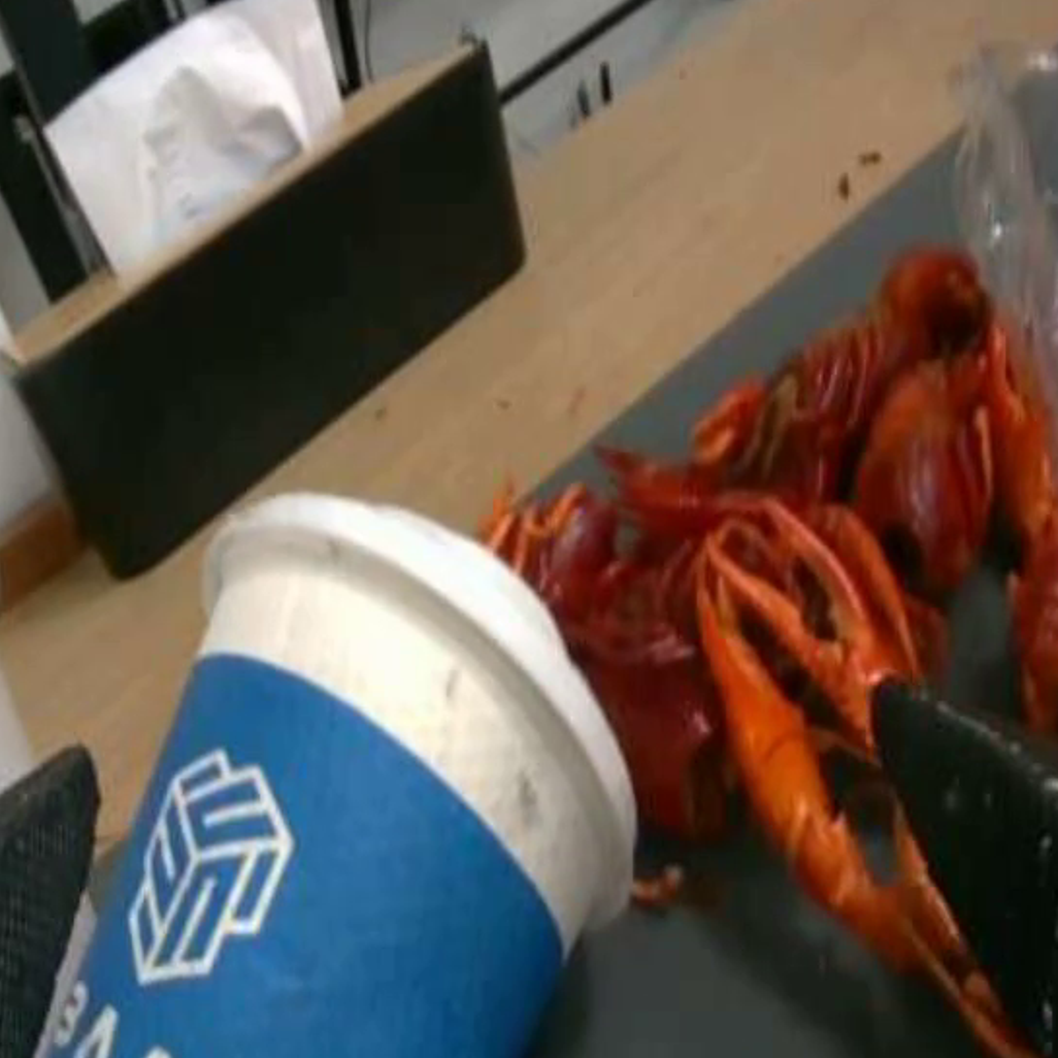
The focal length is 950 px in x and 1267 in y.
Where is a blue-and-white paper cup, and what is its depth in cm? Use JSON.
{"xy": [383, 826], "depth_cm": 13.6}
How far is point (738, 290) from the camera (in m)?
0.354
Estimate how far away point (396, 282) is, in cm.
42.0
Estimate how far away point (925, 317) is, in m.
0.251
